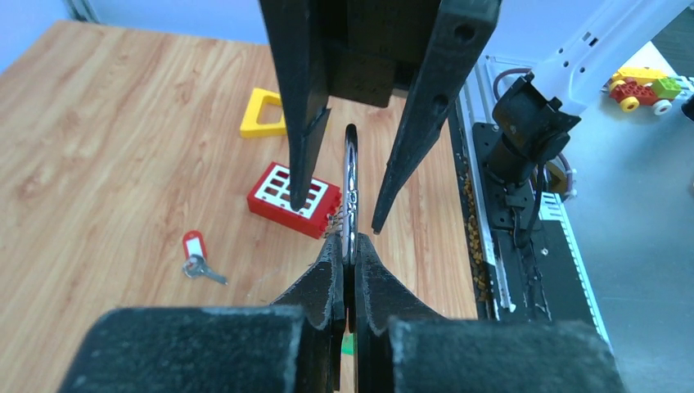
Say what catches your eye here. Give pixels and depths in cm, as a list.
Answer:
- red plastic tag (193,244): 41.1 cm

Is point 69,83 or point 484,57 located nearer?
point 69,83

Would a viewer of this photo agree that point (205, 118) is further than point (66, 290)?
Yes

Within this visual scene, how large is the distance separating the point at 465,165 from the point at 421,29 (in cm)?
42.9

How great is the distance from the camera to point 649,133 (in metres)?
0.623

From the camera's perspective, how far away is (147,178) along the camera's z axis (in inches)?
18.07

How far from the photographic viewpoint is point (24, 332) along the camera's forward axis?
1.125ft

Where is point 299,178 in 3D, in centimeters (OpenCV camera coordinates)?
(-2.9, -1.1, 19.0)

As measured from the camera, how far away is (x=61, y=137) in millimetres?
483

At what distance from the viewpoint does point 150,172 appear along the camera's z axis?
1.526 ft

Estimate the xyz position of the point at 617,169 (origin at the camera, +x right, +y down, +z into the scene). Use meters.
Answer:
(0.423, -0.048, 0.561)

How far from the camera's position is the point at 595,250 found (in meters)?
0.467

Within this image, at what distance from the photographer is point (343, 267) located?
0.112 m

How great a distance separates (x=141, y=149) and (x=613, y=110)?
2.627ft

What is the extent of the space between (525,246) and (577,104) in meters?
0.181

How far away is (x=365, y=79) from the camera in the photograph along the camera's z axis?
197 millimetres

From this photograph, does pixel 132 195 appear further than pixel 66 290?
Yes

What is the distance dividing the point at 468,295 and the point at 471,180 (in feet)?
0.607
